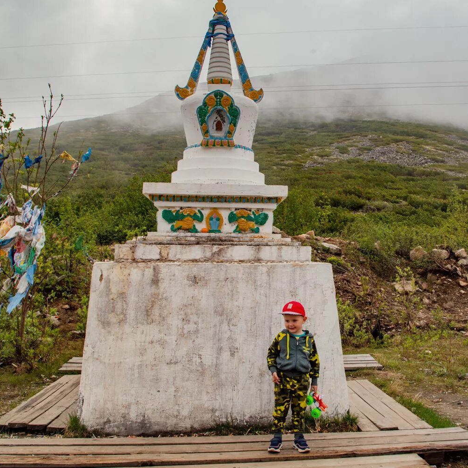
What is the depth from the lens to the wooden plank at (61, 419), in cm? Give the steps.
Opposite edges: (46, 431), (78, 403)
True size across the view ~ 39.2 cm
Size in the image = sqrt((78 - 46)**2 + (431 - 403)**2) = 43 px
Focal length ~ 450 px
Distance = focal length * true size / size in the image = 450 * 39.2 / 43 = 410.2 cm
